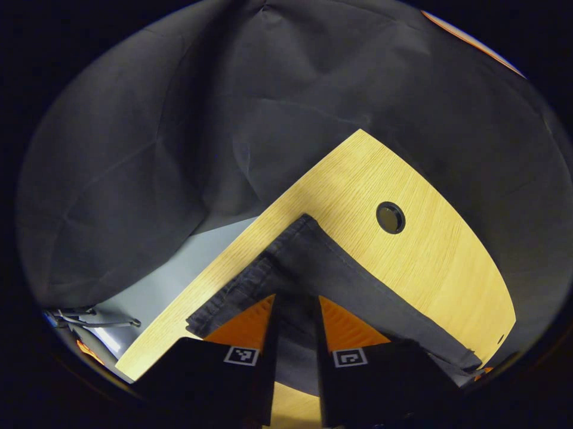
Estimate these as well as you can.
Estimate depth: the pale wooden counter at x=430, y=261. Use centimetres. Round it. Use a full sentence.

The distance between the lens and the pale wooden counter at x=430, y=261 is 26 centimetres.

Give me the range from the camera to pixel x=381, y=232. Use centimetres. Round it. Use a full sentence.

Pixel x=381, y=232 has a depth from the camera of 27 centimetres.

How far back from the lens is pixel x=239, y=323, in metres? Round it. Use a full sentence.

The camera is separated from pixel x=239, y=323 by 0.10 metres.

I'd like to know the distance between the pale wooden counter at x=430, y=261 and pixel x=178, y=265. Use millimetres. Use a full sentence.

The pale wooden counter at x=430, y=261 and pixel x=178, y=265 are 1017 millimetres apart.

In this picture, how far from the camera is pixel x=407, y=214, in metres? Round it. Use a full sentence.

Pixel x=407, y=214 lies at roughly 0.29 metres from the camera.

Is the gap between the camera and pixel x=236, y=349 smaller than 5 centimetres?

No.

